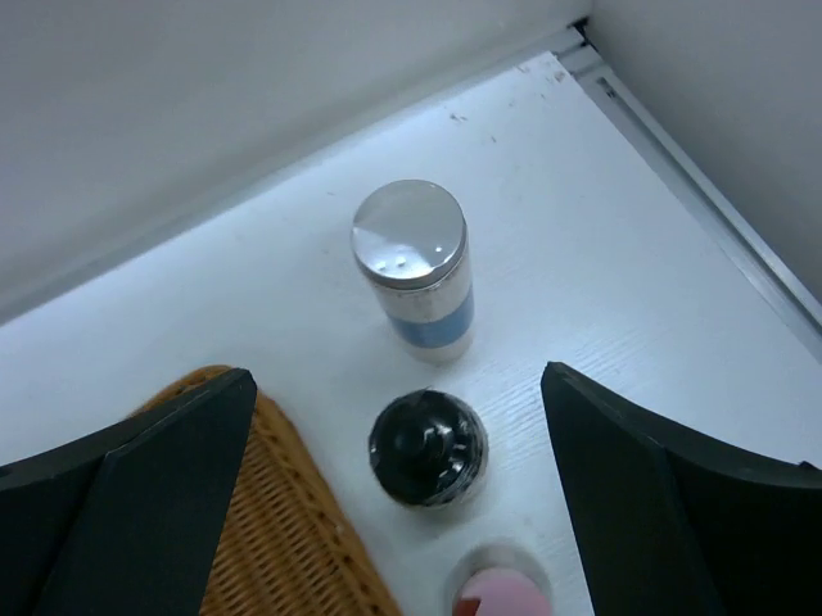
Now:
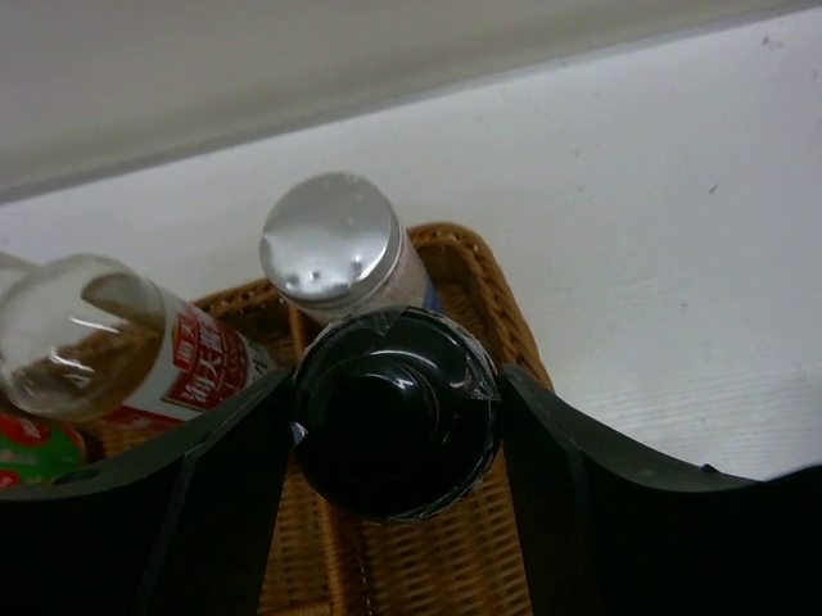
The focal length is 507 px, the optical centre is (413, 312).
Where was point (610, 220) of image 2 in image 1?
[365, 305]
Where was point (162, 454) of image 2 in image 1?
on the gripper
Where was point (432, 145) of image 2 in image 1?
[200, 273]
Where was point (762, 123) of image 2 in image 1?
[464, 189]
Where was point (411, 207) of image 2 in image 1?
[194, 338]
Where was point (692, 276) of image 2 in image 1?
hidden
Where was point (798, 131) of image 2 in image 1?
[490, 190]
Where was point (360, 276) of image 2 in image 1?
hidden
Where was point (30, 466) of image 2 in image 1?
out of view
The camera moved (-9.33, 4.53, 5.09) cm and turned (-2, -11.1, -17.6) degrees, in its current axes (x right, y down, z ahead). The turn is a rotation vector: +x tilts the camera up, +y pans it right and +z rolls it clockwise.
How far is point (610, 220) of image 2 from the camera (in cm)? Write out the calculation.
Same point in image 1: (365, 305)
Lens distortion: small
Corrected for the turn = (365, 305) rotated by (2, 11.1, 17.6) degrees = (469, 288)
Parallax in x = 469 - 610 = -141 px
Pixels from centre = 469 - 413 = 56 px
Depth = (focal length * move right - pixels from centre * move ahead) / parallax = (507 * (-9.33) - 56 * 5.09) / (-141) = (-4730.31 - 285.04) / (-141) = -5015.35 / (-141) = 35.6 cm
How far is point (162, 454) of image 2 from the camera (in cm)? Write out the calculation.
Same point in image 1: it moves with the camera, so can't triangulate
Estimated depth ≈ 8.4 cm
